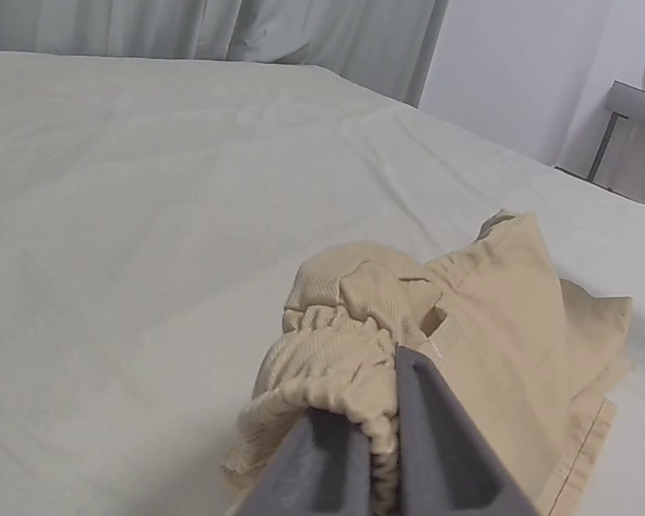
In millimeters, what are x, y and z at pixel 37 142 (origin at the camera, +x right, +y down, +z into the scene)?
(-404, -136, 494)

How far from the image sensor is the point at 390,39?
1735 millimetres

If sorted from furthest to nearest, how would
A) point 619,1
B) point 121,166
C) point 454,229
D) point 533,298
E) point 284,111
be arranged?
point 619,1
point 284,111
point 454,229
point 121,166
point 533,298

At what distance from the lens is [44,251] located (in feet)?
1.13

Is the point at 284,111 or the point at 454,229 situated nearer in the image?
the point at 454,229

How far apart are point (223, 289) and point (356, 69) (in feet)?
5.36

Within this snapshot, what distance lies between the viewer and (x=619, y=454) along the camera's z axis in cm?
28.9

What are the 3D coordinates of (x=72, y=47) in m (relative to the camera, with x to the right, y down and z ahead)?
(-0.709, -0.526, 0.925)

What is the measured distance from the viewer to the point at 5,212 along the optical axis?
1.198ft

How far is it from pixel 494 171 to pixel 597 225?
10.38 inches

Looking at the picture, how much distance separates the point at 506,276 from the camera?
0.944 feet

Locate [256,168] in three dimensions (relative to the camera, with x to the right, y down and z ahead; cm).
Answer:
(-10.1, -13.2, 60.3)

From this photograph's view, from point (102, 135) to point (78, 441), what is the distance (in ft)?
1.57

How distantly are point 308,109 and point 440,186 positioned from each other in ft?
1.39

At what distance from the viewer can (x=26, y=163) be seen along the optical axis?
0.44 m

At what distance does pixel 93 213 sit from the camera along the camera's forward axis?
0.41 meters

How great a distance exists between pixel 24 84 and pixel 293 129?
1.824 ft

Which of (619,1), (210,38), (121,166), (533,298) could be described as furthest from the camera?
(619,1)

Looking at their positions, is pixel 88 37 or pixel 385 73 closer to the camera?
pixel 88 37

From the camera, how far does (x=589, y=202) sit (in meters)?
0.84

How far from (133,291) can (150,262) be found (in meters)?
0.04

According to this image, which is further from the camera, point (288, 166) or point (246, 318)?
point (288, 166)

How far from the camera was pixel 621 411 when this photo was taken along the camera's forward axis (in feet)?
1.08
